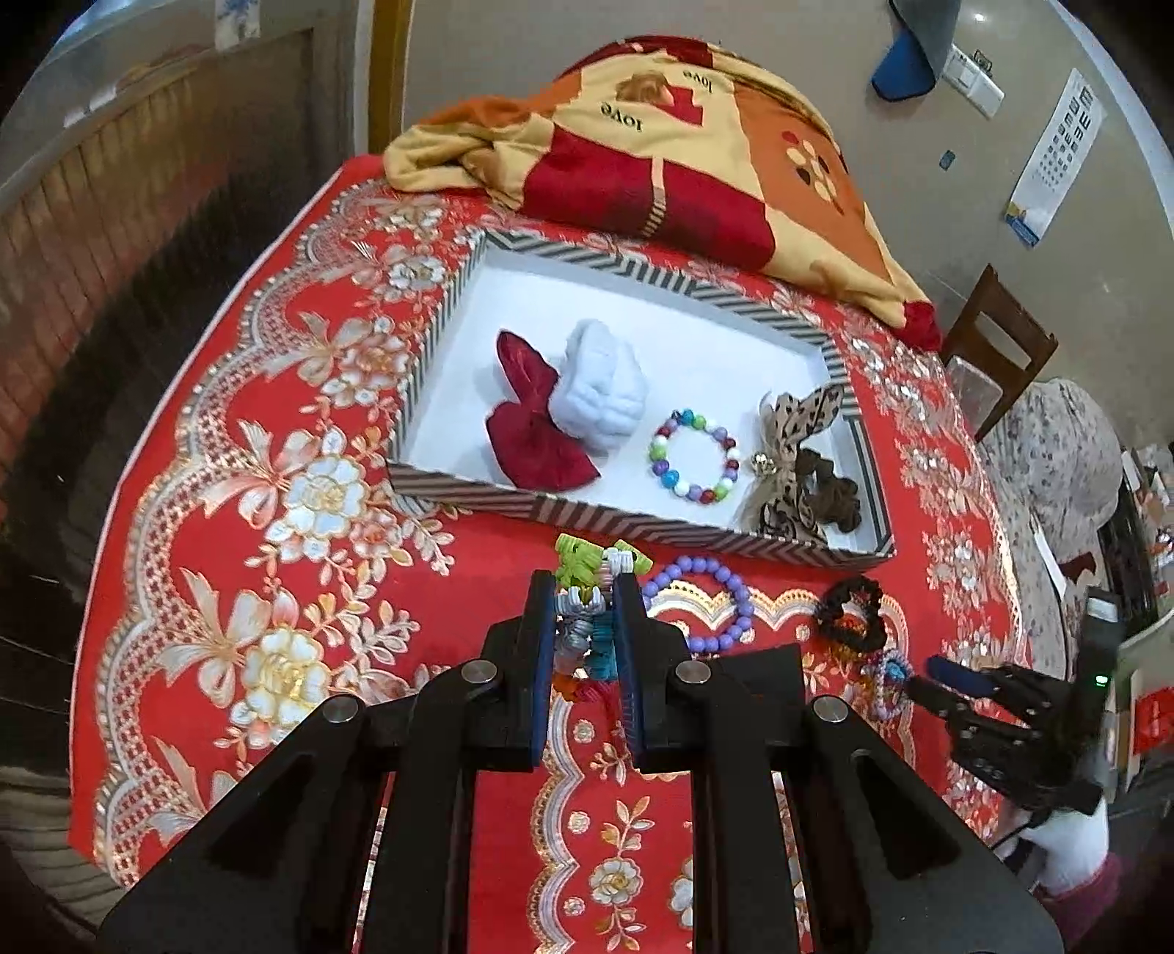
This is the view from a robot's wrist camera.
Would you say the white scrunchie seen at x=596, y=402 is narrower than 73 mm? (yes/no)
yes
Horizontal direction for moving the red cloth seen at x=263, y=571 to the white scrunchie seen at x=596, y=402? (left/right)
right
Moving the red cloth seen at x=263, y=571 toward the white scrunchie seen at x=596, y=402: up or down, as seen in the picture?
up
